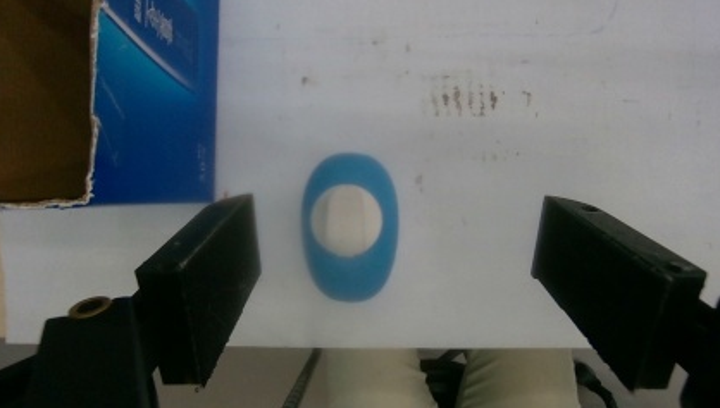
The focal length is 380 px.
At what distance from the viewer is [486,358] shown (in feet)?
1.709

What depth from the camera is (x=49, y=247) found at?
1.193ft

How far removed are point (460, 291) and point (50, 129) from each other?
14.41 inches

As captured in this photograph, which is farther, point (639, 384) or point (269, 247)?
point (269, 247)

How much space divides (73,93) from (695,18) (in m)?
0.555

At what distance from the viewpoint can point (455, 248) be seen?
0.356 meters

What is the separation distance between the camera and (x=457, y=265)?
357 millimetres

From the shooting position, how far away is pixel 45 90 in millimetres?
274

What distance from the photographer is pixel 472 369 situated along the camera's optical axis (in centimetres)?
53.3

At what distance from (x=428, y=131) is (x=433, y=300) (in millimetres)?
161

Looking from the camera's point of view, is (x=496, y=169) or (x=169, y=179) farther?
(x=496, y=169)

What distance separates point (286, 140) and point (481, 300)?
24.1 cm

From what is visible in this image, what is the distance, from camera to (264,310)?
360 millimetres

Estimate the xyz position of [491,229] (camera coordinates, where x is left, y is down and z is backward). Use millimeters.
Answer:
(-126, 25, -355)

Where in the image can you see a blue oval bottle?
(350, 229)

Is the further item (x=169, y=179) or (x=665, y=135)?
(x=665, y=135)

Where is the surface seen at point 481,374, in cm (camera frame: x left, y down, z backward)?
(-16.9, 23.7, -51.7)

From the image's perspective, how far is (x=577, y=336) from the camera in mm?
355
